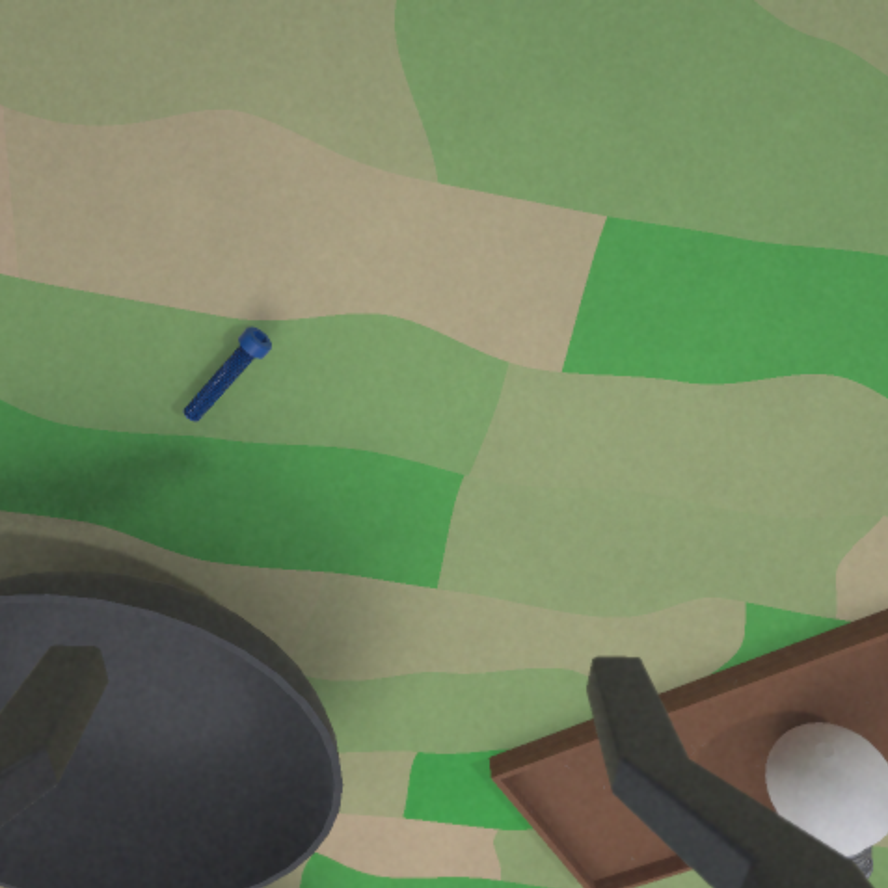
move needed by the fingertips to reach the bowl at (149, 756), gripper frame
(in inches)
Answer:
4.2 in to the left, 6.7 in down and 4.5 in forward in the hand's frame.
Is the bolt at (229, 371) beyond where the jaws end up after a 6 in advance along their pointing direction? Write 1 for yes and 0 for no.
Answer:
0
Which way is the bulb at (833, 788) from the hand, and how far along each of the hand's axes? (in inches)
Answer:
I'd say 6.5 in to the right, 5.9 in down and 3.2 in forward.
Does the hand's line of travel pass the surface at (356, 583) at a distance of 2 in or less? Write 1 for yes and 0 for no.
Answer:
0
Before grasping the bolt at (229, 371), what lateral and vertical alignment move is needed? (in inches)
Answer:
It needs 1.8 in to the left and 0.4 in up.
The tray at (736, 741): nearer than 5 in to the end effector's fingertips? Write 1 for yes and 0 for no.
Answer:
0
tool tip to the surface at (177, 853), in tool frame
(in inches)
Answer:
I'd say 3.6 in to the left, 8.0 in down and 3.6 in forward.
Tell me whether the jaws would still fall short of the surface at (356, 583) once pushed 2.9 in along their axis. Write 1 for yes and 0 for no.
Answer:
1
